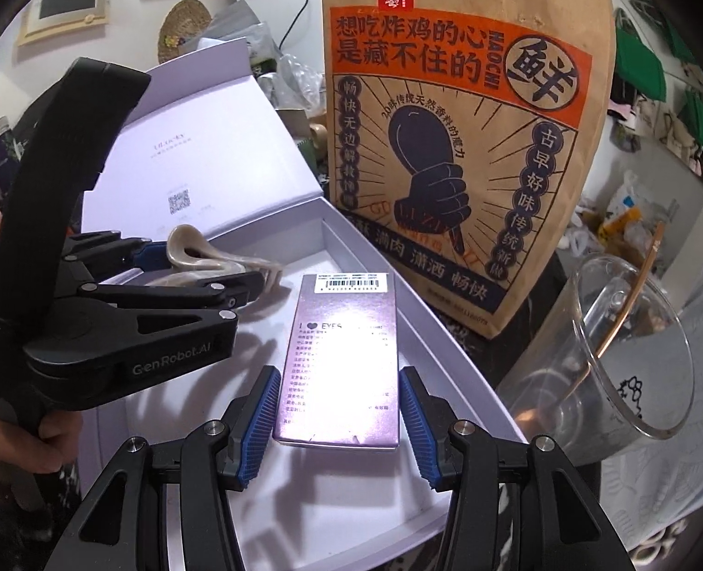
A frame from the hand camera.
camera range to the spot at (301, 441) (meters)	0.095
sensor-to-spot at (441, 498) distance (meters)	0.120
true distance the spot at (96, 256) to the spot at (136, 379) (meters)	0.090
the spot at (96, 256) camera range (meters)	0.105
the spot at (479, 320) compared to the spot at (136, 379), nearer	spot at (136, 379)
